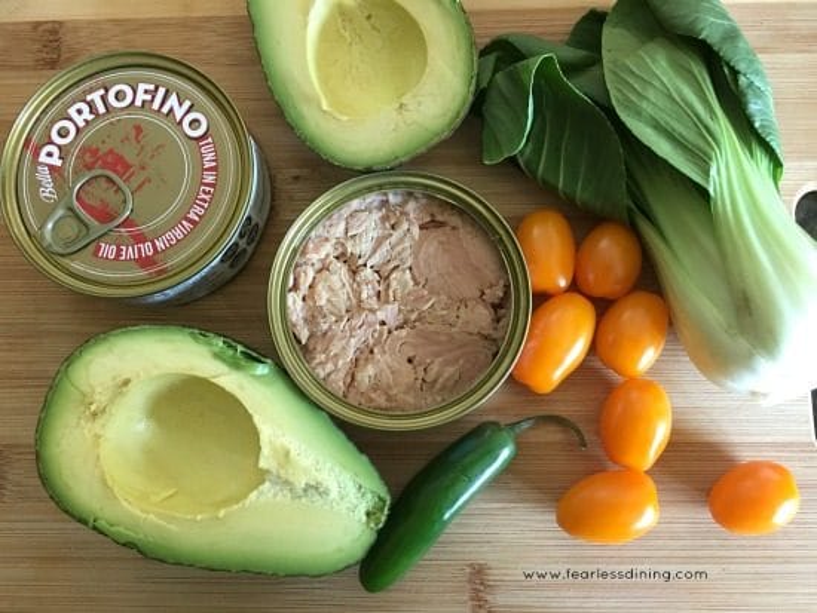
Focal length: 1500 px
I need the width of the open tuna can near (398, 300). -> Approx. 0.085 m.
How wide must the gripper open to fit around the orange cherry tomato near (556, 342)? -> Approx. 0.020 m.
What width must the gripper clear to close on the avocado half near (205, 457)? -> Approx. 0.068 m.
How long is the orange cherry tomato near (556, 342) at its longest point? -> Approx. 0.034 m.
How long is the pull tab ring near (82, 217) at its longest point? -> Approx. 0.032 m.
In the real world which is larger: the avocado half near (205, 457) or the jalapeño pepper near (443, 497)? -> The avocado half.
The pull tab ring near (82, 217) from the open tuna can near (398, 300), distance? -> Approx. 0.106 m.
